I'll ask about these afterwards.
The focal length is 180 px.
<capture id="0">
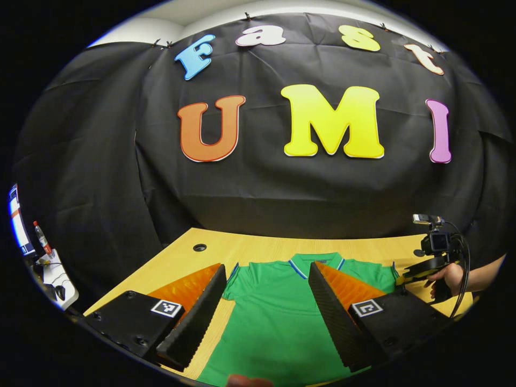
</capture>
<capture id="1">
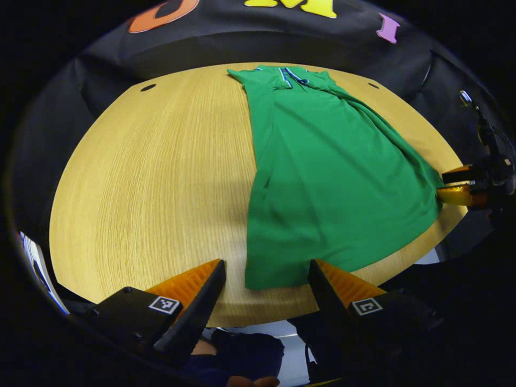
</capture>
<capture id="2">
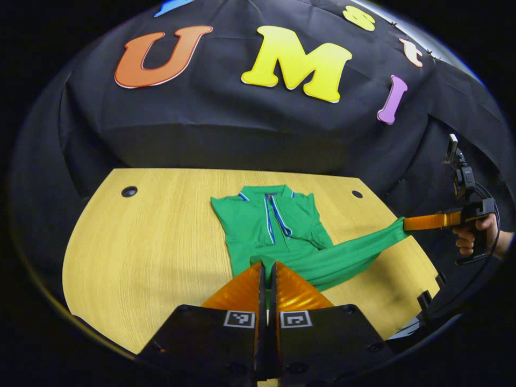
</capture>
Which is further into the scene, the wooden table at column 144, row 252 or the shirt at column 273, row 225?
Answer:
the shirt
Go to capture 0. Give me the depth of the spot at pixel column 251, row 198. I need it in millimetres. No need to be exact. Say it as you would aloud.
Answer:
six hundred twenty-four millimetres
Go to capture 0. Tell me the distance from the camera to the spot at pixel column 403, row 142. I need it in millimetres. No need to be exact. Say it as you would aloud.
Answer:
four hundred nine millimetres
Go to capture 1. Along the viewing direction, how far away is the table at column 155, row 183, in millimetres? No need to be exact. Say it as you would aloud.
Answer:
one hundred seventy-two millimetres
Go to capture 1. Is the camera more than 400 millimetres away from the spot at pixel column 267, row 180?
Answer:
no
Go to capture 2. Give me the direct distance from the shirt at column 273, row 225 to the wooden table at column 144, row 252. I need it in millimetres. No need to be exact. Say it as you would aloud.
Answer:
two hundred ninety-three millimetres
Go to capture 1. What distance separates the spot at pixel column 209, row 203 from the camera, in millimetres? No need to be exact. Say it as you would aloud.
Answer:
one hundred sixty-two millimetres
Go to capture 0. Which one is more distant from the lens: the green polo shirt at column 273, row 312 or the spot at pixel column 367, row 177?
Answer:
the spot at pixel column 367, row 177
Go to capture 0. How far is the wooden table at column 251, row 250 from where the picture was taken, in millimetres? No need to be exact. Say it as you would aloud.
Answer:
five hundred sixty-five millimetres
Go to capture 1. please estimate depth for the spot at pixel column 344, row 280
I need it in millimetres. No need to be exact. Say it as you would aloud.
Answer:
ninety-two millimetres
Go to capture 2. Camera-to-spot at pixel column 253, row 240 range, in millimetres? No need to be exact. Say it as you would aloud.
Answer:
three hundred thirty-eight millimetres
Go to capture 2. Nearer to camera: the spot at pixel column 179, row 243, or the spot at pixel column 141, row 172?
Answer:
the spot at pixel column 179, row 243
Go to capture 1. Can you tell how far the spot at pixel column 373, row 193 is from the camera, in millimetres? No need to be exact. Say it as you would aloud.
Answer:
one hundred sixty-seven millimetres
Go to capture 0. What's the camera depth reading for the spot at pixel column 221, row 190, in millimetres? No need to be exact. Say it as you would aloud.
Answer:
six hundred forty-eight millimetres
